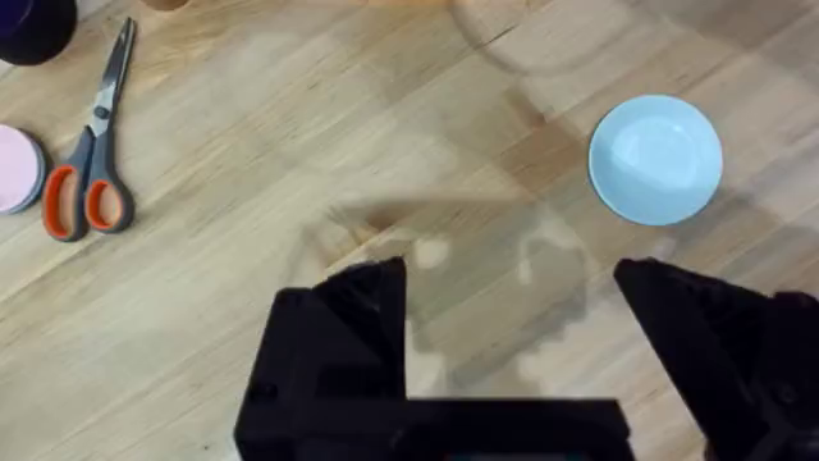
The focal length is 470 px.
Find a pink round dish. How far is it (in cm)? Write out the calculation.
Position in the image: (19, 167)
Endpoints: (24, 131), (24, 210)
Size in pixels = 210 − 131 = 79 px
Physical size ≈ 7.1 cm
Depth = focal length × physical size / size in pixels = 470 × 7.1 / 79 = 42.2 cm
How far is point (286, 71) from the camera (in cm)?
42.8
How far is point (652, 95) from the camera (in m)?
0.410
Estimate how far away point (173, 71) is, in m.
0.431
